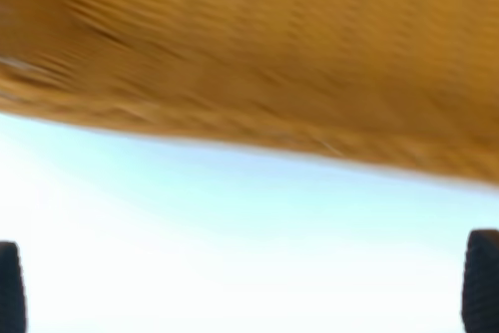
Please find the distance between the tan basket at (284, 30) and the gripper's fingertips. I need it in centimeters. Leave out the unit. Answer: 17.3
